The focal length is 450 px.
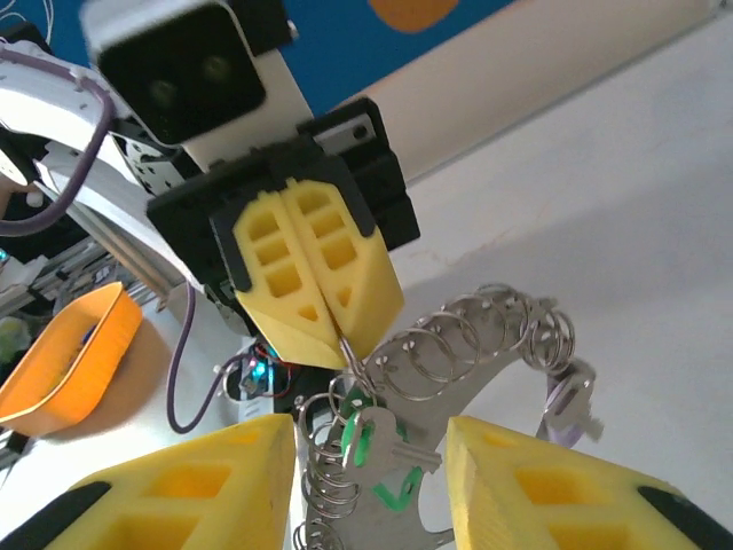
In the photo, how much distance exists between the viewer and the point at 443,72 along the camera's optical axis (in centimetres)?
68.4

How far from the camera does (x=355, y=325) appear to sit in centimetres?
13.3

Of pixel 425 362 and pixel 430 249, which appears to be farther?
pixel 430 249

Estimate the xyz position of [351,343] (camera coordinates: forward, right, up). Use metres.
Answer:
(0.132, -0.004, -0.020)

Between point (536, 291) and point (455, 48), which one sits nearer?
point (536, 291)

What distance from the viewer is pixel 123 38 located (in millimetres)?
123

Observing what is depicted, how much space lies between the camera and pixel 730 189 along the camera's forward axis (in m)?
0.41

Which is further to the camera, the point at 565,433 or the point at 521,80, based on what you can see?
the point at 521,80

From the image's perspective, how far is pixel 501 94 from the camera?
722mm

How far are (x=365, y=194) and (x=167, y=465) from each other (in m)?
0.15

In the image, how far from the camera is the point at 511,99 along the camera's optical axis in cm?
72.9

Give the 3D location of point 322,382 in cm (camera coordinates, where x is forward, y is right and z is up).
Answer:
(46.0, -4.3, -10.9)

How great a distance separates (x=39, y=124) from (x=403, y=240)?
12.28 inches

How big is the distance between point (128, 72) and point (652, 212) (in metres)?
0.46

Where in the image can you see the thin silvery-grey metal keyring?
(426,353)

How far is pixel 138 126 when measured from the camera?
0.950 feet

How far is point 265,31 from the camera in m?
0.14

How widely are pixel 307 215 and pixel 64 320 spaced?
78.3 cm
